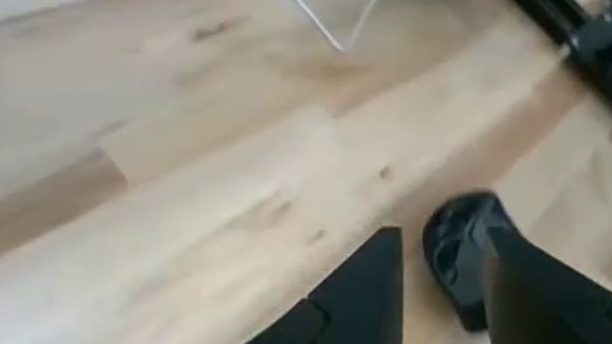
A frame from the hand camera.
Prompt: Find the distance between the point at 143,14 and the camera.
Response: 39.9cm or so.

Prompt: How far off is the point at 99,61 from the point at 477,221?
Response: Approximately 26.1cm.

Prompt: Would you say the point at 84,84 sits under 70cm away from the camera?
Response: Yes

